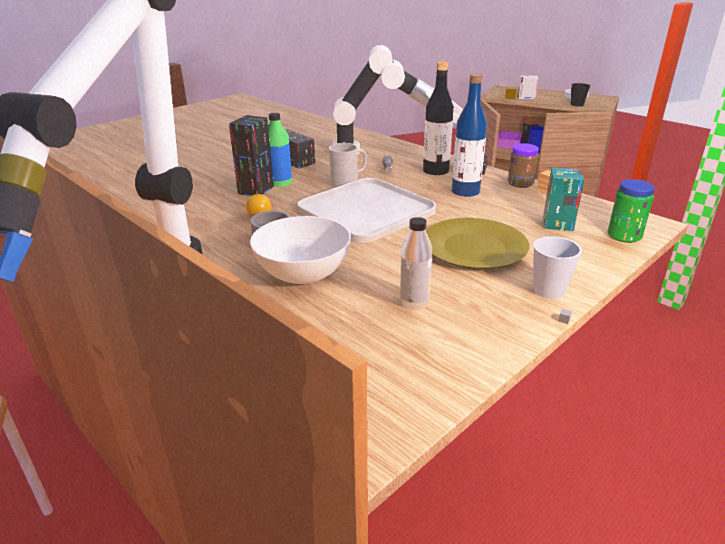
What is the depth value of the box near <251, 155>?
The box near <251, 155> is at a depth of 5 feet.
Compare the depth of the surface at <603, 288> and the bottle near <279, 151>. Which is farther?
Checking the surface at <603, 288> against the bottle near <279, 151>, the farther from the camera turns out to be the bottle near <279, 151>.
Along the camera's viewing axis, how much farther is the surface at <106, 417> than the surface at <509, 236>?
The front-to-back separation from the surface at <509, 236> back to the surface at <106, 417> is 1 foot.
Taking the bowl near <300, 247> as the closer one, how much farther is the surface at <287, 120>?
The offset in depth of the surface at <287, 120> relative to the bowl near <300, 247> is 3 feet.
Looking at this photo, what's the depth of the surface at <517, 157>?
Along the camera's viewing axis, the surface at <517, 157> is 5 feet out.
